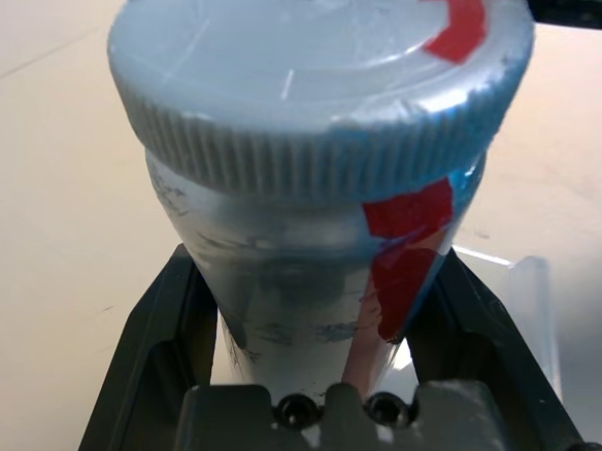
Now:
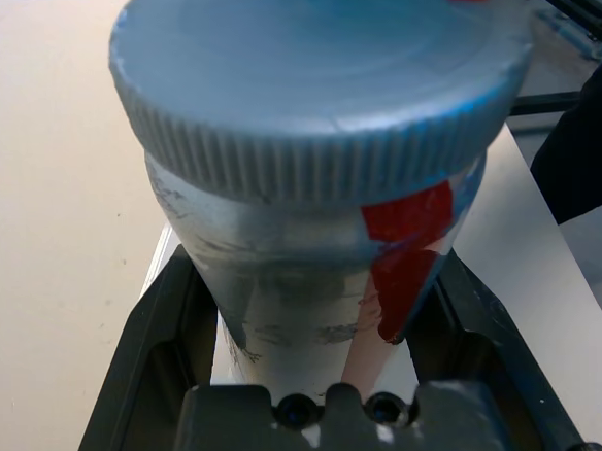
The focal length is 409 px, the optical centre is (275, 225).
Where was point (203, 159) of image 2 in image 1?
on the gripper
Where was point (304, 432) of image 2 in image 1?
on the gripper
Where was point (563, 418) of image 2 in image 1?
on the gripper
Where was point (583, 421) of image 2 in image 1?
out of view
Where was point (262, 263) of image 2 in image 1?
on the gripper
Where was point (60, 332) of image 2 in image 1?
hidden
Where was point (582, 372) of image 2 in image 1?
out of view
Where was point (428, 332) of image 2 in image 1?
on the gripper
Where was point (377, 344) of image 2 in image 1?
on the gripper
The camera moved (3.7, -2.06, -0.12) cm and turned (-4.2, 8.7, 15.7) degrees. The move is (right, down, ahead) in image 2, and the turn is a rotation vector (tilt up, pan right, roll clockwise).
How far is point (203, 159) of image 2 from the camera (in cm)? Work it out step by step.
Same point in image 1: it moves with the camera, so can't triangulate
Estimated depth ~ 5.0 cm
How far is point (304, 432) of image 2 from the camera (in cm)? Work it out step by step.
Same point in image 1: it moves with the camera, so can't triangulate
Estimated depth ~ 5.6 cm
